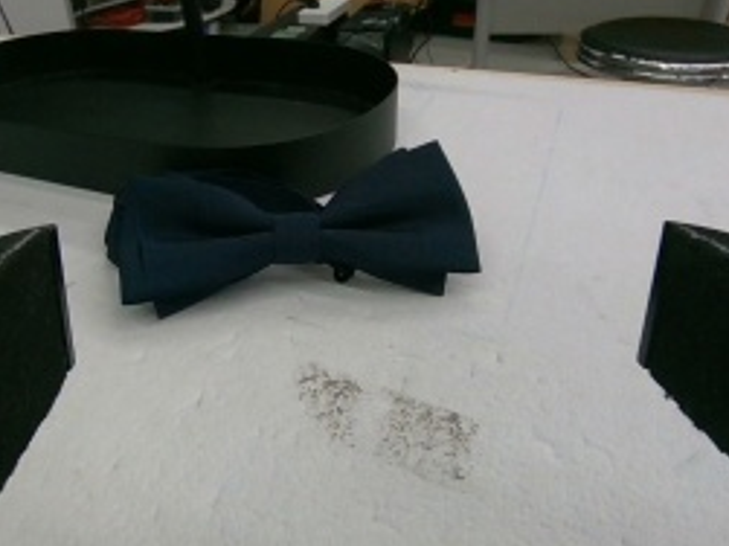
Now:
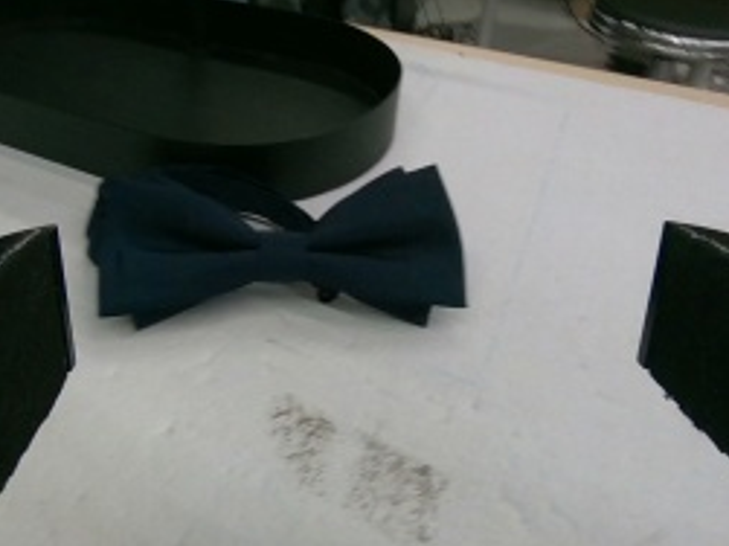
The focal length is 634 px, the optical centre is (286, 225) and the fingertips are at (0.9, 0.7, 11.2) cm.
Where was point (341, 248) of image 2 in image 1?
[353, 224]
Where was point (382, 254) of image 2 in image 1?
[393, 228]
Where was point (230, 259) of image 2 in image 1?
[247, 242]
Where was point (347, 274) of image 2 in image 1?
[361, 247]
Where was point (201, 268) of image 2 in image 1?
[219, 253]
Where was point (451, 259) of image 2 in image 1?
[462, 228]
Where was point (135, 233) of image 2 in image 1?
[152, 226]
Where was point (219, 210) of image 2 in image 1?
[231, 196]
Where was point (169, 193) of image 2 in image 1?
[181, 185]
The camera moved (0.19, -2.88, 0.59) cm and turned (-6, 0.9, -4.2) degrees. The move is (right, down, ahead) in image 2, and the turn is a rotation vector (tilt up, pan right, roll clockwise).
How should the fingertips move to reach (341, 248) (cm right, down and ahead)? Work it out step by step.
Same point in image 1: (353, 224)
Lens distortion: small
With the camera's turn undone = (353, 224) rotated by (6, -0.9, 4.2) degrees = (346, 162)
Shift in y = 162 - 248 = -86 px
Pixels from centre = 162 - 225 = -63 px
Depth = (focal length * move down - pixels from centre * move ahead) / shift = (634 * (-2.88) - (-63) * 0.59) / (-86) = (-1825.92 - (-37.17)) / (-86) = -1788.75 / (-86) = 20.8 cm
Right of the camera = (x - centre x) * depth / focal length = (341 - 286) * 20.8 / 634 = 1.8 cm
Down from the camera = (y - centre y) * depth / focal length = (248 - 225) * 20.8 / 634 = 0.8 cm
From the fingertips = (right, down, depth) - fingertips = (1.8, 0.8, 20.8) - (0.9, 0.7, 11.2) = (0.9, 0.1, 9.6) cm
Between the fingers? no
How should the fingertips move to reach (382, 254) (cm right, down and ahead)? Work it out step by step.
Same point in image 1: (393, 228)
Lens distortion: small
With the camera's turn undone = (393, 228) rotated by (6, -0.9, 4.2) degrees = (385, 169)
Shift in y = 169 - 254 = -85 px
Pixels from centre = 169 - 225 = -56 px
Depth = (focal length * move down - pixels from centre * move ahead) / shift = (634 * (-2.88) - (-56) * 0.59) / (-85) = (-1825.92 - (-33.04)) / (-85) = -1792.88 / (-85) = 21.1 cm
Right of the camera = (x - centre x) * depth / focal length = (382 - 286) * 21.1 / 634 = 3.2 cm
Down from the camera = (y - centre y) * depth / focal length = (254 - 225) * 21.1 / 634 = 1.0 cm
From the fingertips = (right, down, depth) - fingertips = (3.2, 1.0, 21.1) - (0.9, 0.7, 11.2) = (2.3, 0.3, 9.9) cm
Between the fingers? no
